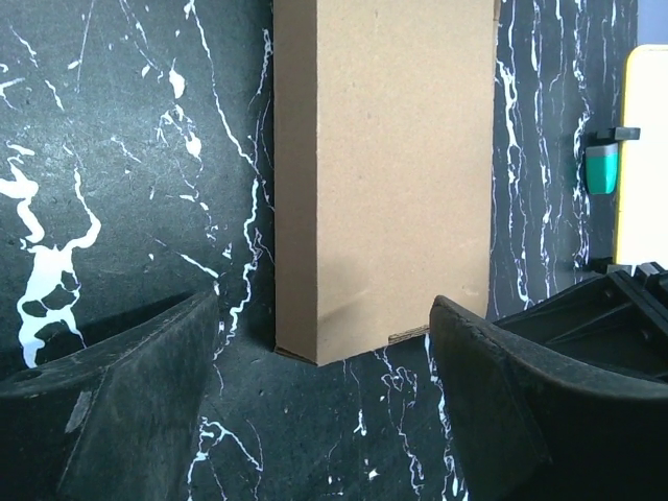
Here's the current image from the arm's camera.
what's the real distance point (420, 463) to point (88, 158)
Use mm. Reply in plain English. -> distance from point (420, 463) to point (88, 158) is roughly 251 millimetres
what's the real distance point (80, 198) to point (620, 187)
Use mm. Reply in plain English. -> distance from point (80, 198) to point (620, 187) is roughly 513 millimetres
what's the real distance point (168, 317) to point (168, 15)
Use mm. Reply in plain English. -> distance from point (168, 317) to point (168, 15) is roughly 105 millimetres
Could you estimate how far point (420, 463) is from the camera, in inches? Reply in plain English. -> The z-distance from the camera to point (420, 463) is 10.2 inches.
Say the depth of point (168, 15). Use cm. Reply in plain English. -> The camera is separated from point (168, 15) by 14.1 centimetres.
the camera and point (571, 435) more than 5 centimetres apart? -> yes
